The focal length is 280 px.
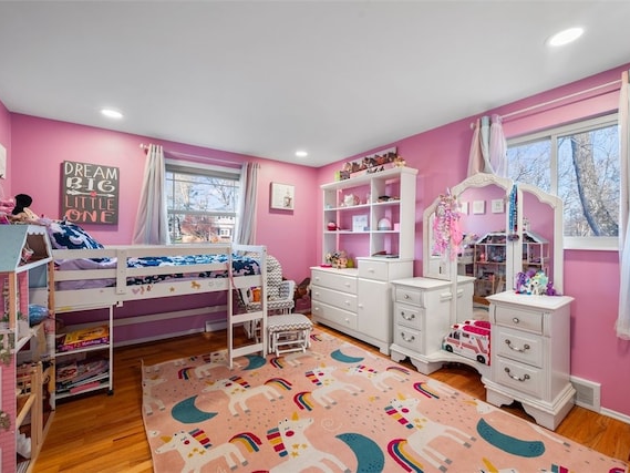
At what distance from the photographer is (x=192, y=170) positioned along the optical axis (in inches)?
148

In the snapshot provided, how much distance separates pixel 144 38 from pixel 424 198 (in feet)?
9.51

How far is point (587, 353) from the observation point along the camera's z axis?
2.10 meters

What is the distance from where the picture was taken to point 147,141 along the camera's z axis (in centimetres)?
339

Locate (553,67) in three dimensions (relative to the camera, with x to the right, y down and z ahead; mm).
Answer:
(1679, -1197, 1972)

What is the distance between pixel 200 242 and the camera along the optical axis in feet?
12.5

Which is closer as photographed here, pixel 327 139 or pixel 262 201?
pixel 327 139

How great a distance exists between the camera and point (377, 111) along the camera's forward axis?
270 centimetres

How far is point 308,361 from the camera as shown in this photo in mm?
2783

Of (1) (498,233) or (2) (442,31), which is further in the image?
(1) (498,233)

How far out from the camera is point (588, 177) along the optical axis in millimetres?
2149

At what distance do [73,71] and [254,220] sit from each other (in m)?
2.35

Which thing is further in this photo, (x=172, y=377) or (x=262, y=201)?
(x=262, y=201)

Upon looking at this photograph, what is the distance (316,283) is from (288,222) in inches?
44.2

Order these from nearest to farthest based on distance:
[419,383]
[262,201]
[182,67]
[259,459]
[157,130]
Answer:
[259,459] → [182,67] → [419,383] → [157,130] → [262,201]

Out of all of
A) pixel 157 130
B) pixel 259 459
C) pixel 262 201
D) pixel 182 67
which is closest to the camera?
pixel 259 459

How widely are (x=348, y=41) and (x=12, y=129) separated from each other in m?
3.29

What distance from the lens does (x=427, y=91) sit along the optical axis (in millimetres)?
2309

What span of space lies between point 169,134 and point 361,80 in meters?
2.39

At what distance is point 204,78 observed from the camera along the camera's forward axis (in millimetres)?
2122

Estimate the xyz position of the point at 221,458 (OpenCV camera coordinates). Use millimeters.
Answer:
(-527, 1248, 1563)

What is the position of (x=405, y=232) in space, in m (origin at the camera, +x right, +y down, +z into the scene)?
(1.06, -0.05, 3.27)

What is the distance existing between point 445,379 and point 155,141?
13.5ft
